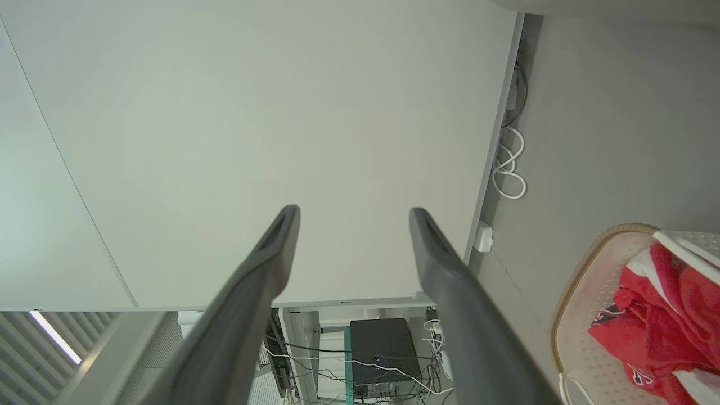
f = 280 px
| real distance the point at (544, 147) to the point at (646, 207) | 26.9 cm. |
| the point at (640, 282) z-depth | 33.6 cm. |
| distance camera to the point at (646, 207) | 42.1 cm. |
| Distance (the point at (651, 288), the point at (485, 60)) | 55.4 cm. |
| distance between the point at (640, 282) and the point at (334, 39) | 67.8 cm. |
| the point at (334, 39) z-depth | 60.2 cm. |
